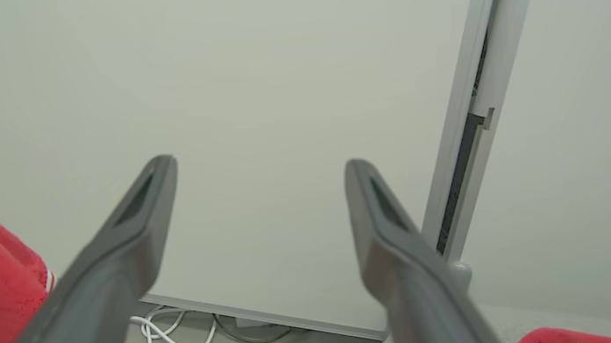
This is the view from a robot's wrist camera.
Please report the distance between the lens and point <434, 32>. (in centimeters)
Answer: About 61.9 centimeters.
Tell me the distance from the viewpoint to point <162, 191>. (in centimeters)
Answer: About 9.1 centimeters.
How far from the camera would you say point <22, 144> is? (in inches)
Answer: About 27.9 inches.
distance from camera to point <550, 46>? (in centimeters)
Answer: About 61.7 centimeters.
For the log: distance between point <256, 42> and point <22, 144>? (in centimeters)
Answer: About 45.8 centimeters.
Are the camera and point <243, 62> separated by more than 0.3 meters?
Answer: Yep.
